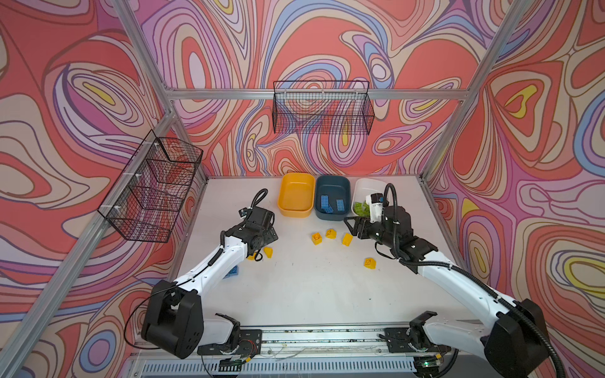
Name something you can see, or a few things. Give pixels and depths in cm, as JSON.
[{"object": "yellow plastic bin", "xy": [296, 199], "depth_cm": 112.9}]
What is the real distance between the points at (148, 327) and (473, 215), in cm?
110.3
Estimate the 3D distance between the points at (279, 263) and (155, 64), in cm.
87.4
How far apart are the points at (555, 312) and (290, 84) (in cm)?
110.4
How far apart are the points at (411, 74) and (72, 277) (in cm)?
121.3
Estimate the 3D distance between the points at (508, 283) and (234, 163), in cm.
123.2
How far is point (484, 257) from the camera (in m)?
0.87
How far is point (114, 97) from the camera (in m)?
0.69
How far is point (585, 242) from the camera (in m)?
0.55
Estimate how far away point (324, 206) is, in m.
1.07
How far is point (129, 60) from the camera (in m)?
0.77
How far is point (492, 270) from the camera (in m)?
0.83
